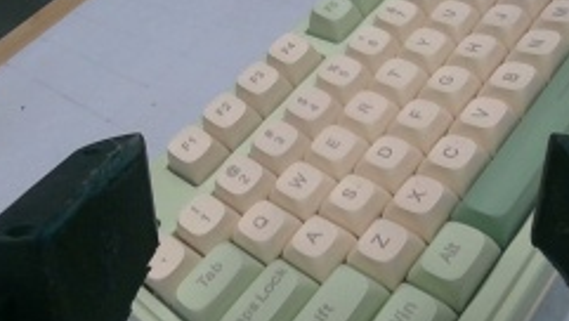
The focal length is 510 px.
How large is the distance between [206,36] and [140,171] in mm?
233

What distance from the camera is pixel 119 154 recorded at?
3.78 inches

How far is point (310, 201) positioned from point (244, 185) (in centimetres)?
2.4

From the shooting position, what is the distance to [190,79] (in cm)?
29.5

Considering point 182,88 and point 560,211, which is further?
point 182,88

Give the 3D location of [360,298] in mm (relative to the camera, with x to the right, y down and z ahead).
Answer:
(21, 38, 137)

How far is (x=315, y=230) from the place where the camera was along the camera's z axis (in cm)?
15.7

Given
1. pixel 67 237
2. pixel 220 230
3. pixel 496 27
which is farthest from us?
pixel 496 27

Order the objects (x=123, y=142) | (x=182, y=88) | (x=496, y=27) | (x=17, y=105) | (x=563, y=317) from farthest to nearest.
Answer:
(x=17, y=105) > (x=182, y=88) > (x=496, y=27) > (x=563, y=317) > (x=123, y=142)

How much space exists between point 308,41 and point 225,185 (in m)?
0.073

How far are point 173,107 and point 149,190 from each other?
0.606 ft

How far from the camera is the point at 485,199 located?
14.5 cm

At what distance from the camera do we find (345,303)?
0.138 meters

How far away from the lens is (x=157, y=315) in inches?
6.32

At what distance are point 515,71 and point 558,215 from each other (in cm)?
9.5

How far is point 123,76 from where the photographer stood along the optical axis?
322mm

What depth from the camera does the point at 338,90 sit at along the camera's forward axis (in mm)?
193

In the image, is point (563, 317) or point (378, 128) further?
point (378, 128)

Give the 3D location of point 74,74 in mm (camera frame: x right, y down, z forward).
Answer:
(-135, -55, 345)

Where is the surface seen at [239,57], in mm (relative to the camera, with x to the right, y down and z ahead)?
(-24, -57, 292)

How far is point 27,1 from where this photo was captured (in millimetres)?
1566

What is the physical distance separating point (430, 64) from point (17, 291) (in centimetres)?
16.0

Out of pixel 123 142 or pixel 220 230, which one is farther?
pixel 220 230
